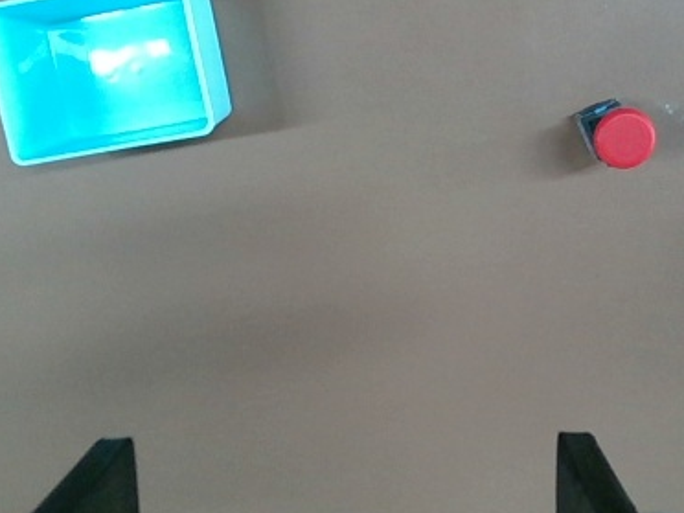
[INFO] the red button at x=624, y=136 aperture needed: 38 mm
